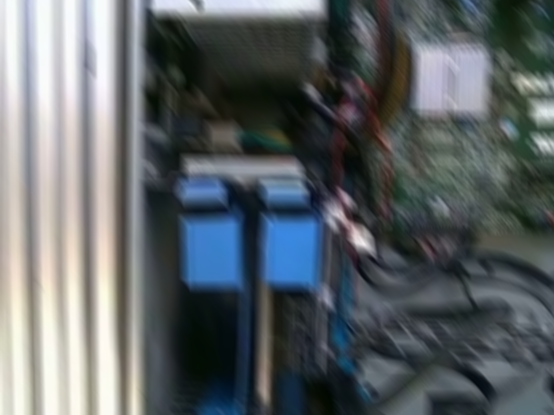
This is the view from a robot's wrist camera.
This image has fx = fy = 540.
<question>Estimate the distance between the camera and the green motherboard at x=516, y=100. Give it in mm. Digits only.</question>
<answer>338</answer>
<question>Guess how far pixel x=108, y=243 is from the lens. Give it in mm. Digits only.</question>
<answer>355</answer>
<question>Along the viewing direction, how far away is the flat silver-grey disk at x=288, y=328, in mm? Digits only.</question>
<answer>209</answer>
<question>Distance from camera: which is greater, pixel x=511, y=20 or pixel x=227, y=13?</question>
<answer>pixel x=511, y=20</answer>
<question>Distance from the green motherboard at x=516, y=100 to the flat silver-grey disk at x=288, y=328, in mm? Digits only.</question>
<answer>225</answer>
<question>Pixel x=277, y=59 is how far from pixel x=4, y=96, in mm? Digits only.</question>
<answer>207</answer>
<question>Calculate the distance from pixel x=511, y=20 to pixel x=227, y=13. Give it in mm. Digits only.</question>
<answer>222</answer>
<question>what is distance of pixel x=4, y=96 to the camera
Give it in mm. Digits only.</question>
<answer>354</answer>
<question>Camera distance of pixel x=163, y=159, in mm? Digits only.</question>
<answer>215</answer>
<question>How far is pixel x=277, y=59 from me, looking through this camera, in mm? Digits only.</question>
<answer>252</answer>
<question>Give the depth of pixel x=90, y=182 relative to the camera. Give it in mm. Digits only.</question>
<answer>355</answer>
